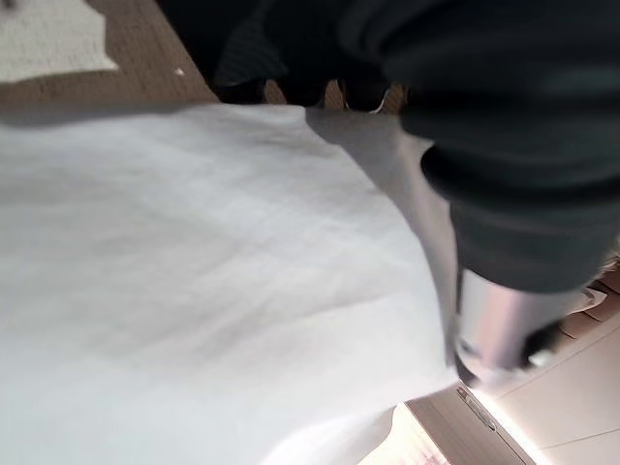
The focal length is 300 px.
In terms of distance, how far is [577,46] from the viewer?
4.07 inches

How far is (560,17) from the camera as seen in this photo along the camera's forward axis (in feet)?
0.329

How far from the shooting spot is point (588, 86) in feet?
0.358

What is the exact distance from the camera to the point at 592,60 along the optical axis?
0.341ft

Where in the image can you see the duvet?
(195, 292)
